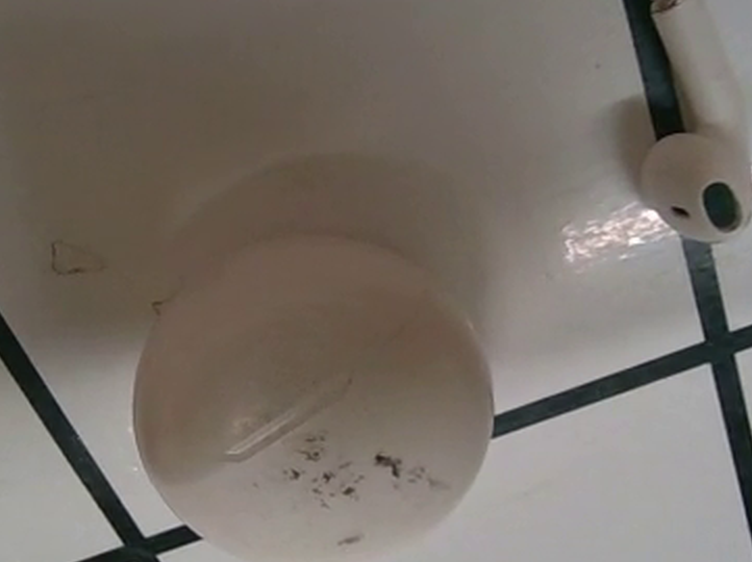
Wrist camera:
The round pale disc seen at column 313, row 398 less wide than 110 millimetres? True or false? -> true
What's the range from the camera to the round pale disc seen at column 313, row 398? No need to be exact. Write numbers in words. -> one hundred six millimetres
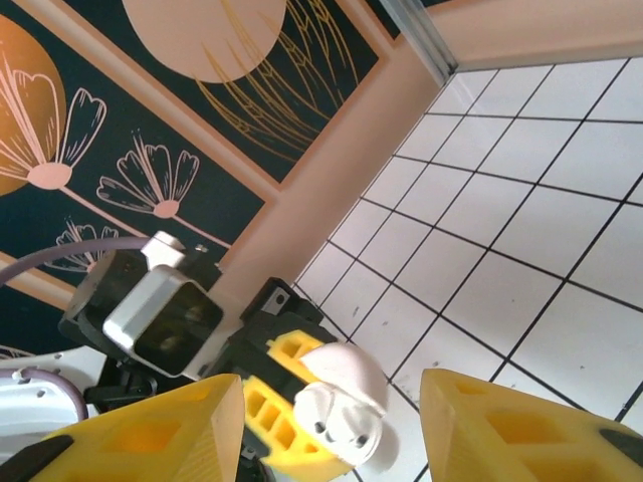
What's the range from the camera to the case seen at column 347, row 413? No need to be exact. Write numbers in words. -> one hundred fifty-four millimetres
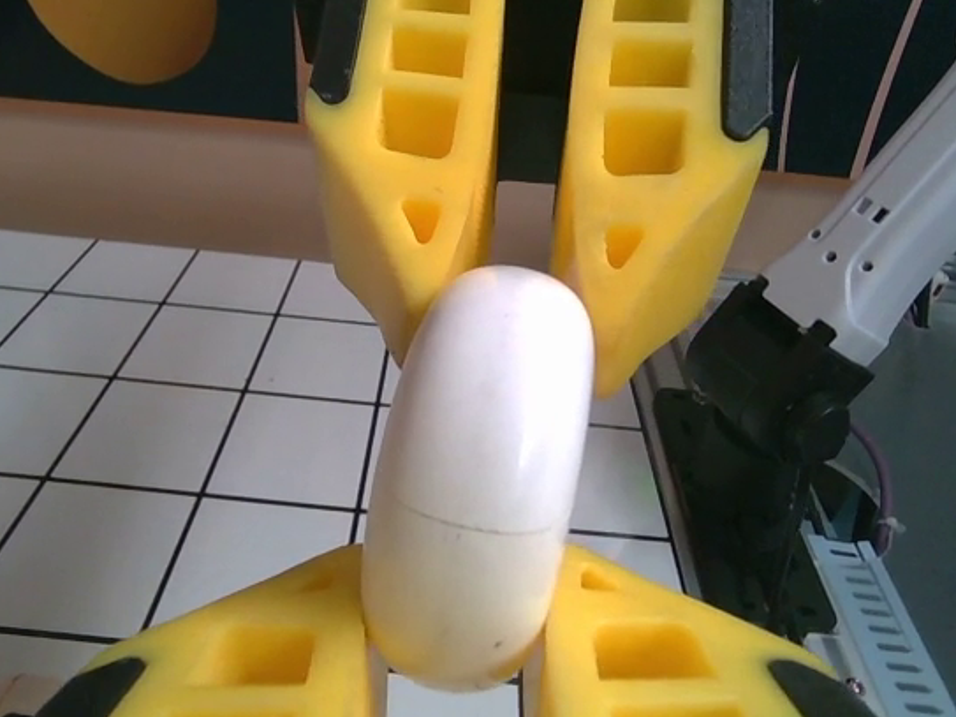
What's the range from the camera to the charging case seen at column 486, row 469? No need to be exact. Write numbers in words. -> sixty-three millimetres
